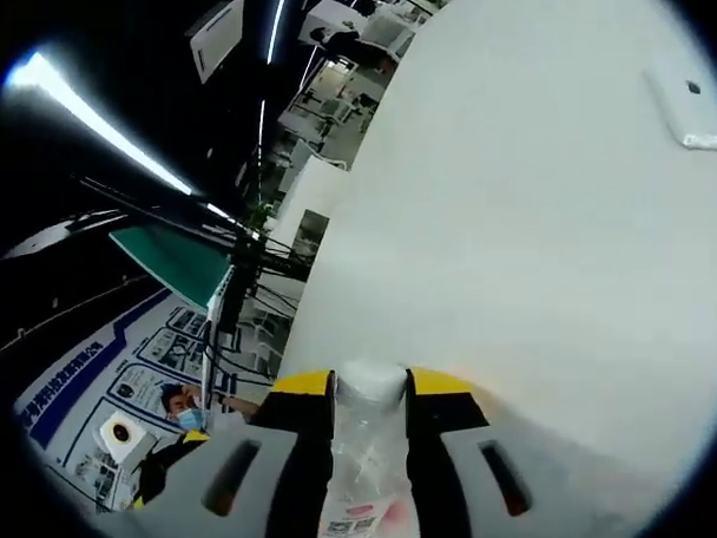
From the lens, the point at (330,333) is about 284 millimeters away.
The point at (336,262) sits 350 millimeters from the camera.
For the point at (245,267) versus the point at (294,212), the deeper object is the point at (294,212).
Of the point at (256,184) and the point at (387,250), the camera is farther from the point at (256,184).
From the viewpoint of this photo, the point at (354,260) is 293 millimeters away.
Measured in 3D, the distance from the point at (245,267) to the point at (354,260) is 310 millimeters.
